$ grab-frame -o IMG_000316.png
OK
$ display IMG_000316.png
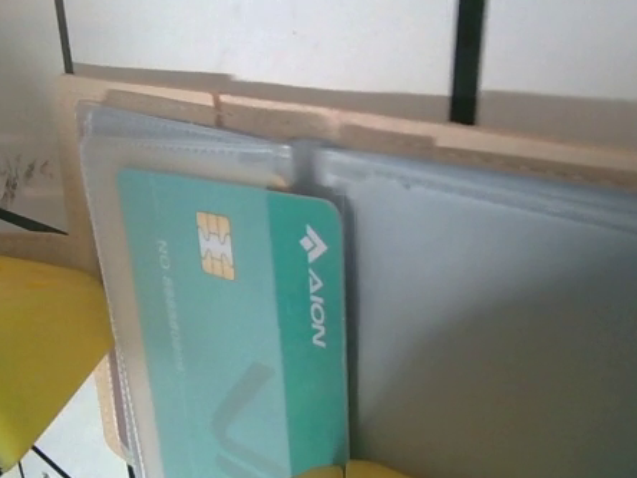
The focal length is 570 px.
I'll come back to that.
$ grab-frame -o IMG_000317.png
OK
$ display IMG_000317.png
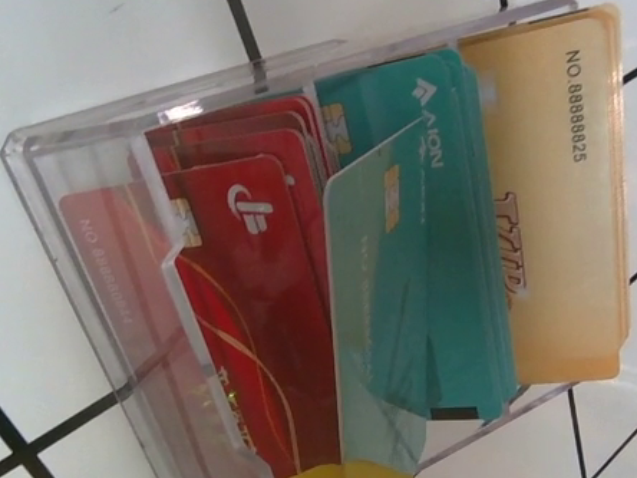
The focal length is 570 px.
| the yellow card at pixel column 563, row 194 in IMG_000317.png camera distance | 0.13 m |
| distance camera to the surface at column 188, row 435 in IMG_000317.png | 0.15 m |
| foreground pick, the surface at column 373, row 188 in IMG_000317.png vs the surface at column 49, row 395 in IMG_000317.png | the surface at column 373, row 188 in IMG_000317.png |
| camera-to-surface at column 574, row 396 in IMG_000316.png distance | 0.06 m |
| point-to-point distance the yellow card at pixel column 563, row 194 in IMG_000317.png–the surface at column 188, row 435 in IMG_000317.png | 0.11 m |
